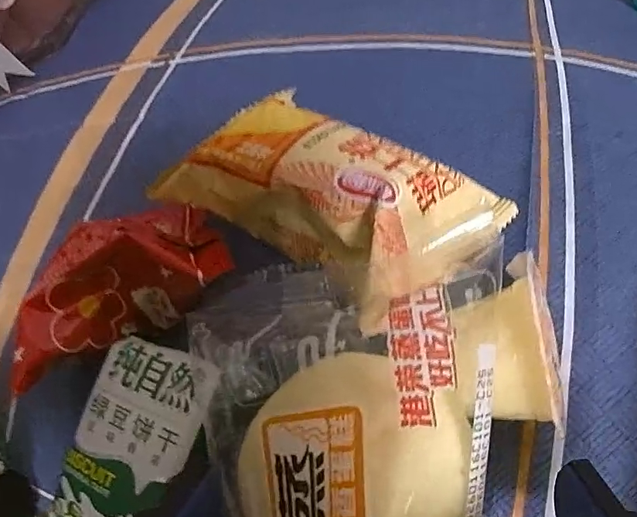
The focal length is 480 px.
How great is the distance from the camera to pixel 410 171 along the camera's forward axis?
0.130 meters

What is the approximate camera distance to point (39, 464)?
0.146m

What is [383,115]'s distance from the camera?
18.9 centimetres

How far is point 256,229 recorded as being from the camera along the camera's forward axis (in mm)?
160

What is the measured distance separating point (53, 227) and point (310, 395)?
0.181 m

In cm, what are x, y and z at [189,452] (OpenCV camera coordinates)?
(-3.5, 4.9, 11.3)

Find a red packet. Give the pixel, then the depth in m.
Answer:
(109,297), 0.135 m

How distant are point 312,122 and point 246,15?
16.0 cm

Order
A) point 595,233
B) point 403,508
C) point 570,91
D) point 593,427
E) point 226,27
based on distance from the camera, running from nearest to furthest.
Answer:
1. point 403,508
2. point 593,427
3. point 595,233
4. point 570,91
5. point 226,27

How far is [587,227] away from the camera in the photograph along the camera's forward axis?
14.6cm

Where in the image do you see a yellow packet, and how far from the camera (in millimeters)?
(333,188), 126 millimeters

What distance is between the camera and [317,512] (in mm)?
77

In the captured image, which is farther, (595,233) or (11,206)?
(11,206)

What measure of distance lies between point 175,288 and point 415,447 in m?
0.085

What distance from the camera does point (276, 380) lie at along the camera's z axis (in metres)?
0.088

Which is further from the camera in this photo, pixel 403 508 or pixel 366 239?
pixel 366 239

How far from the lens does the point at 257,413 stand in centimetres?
8.7

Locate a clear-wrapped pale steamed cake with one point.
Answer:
(356, 490)

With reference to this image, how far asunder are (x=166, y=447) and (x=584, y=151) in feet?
0.577

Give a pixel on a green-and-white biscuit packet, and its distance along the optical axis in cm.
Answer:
(132,436), 11.8 cm

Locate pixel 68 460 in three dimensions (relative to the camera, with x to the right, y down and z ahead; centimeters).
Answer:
(-7.7, 5.6, 12.0)
